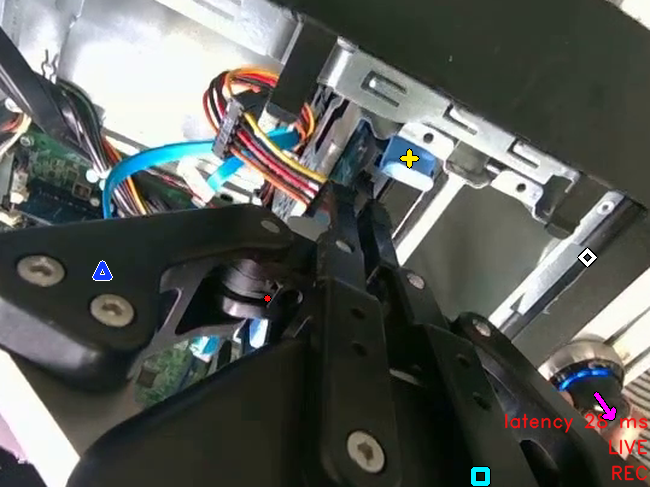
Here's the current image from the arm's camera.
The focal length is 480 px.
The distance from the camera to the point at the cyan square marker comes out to 69 mm.
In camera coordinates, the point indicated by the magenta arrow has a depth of 395 mm.
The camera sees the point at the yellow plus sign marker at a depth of 148 mm.
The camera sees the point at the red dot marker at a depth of 110 mm.
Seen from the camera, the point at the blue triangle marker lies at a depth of 76 mm.
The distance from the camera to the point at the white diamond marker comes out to 153 mm.
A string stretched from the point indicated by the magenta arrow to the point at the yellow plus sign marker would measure 367 mm.
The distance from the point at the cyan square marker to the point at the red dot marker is 58 mm.
